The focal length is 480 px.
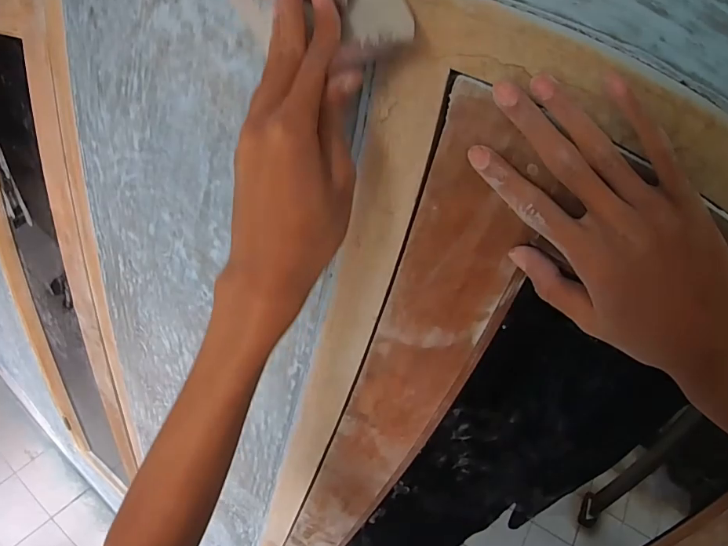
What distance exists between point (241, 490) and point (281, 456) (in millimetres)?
189

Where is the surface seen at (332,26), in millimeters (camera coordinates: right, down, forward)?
(-10, -131, 235)

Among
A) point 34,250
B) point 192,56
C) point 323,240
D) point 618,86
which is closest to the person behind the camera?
point 618,86

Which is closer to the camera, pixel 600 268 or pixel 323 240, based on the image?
pixel 600 268

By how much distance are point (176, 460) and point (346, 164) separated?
0.197 m

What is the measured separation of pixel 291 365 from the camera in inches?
17.11

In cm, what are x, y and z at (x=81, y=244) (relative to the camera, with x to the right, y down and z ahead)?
(-38.0, -4.0, 57.4)

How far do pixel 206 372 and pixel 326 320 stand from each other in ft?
0.450

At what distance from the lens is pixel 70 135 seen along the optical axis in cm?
45.7

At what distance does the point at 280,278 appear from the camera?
0.247 meters

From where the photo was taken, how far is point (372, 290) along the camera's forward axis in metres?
0.344

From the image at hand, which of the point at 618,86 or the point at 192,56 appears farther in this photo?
the point at 192,56

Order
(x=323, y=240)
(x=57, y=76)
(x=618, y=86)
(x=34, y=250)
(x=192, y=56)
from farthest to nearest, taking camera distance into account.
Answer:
(x=34, y=250)
(x=57, y=76)
(x=192, y=56)
(x=323, y=240)
(x=618, y=86)

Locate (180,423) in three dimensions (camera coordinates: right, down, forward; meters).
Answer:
(-0.106, 0.091, 0.263)

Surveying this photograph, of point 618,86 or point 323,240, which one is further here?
point 323,240

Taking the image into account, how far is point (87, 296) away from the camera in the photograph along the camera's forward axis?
25.68 inches

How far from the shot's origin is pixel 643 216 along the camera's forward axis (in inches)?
7.68

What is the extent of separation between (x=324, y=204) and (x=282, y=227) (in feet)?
0.078

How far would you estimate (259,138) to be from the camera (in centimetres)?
22.6

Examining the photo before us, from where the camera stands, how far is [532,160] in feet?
0.795

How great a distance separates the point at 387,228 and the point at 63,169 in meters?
0.439

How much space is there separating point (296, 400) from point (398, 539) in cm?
85.6

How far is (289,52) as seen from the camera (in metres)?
0.235
